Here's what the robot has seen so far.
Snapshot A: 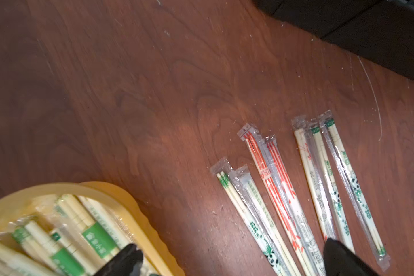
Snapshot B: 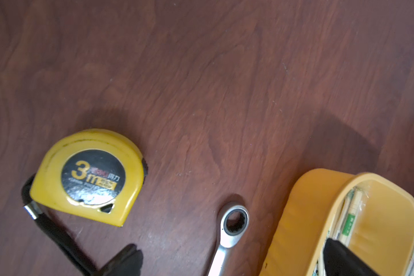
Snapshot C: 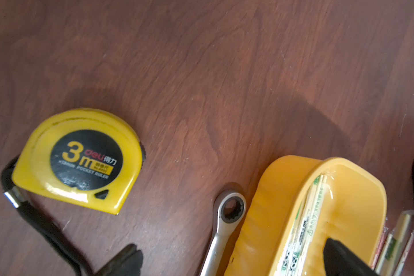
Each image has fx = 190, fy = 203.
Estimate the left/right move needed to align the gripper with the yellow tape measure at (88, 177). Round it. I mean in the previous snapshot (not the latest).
Something like 9 centimetres to the left.
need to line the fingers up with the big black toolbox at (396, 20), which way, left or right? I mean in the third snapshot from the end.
Right!
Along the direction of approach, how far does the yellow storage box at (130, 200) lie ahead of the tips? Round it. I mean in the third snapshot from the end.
7 centimetres in the pointing direction.
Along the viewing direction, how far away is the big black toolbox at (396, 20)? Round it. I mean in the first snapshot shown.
It's about 16 centimetres away.
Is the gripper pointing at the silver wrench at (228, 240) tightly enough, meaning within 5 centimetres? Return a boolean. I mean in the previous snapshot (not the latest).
False
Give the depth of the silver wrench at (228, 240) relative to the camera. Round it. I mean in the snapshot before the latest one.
Estimated at 19 centimetres.
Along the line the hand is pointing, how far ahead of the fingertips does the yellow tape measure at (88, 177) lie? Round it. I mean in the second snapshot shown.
I'd say 4 centimetres.
